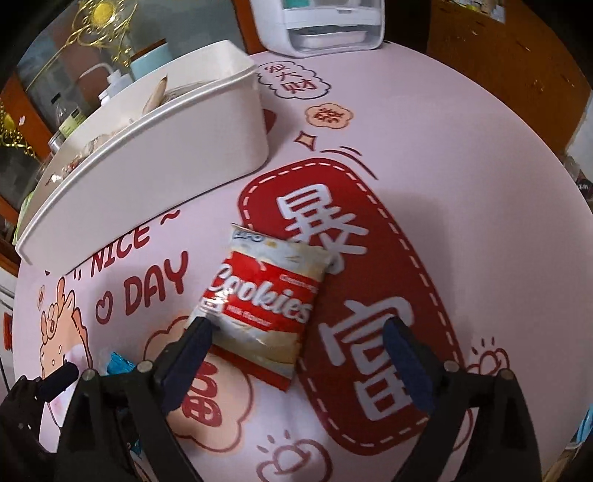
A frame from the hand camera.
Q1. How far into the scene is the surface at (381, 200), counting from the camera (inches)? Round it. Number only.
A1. 6

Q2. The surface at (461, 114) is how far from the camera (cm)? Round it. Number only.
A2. 20

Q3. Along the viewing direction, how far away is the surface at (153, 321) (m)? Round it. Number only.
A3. 0.13

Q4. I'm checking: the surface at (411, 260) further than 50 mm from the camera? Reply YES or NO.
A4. YES

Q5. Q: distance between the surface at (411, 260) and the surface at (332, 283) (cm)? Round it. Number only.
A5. 5

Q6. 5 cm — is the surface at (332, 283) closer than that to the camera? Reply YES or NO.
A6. NO

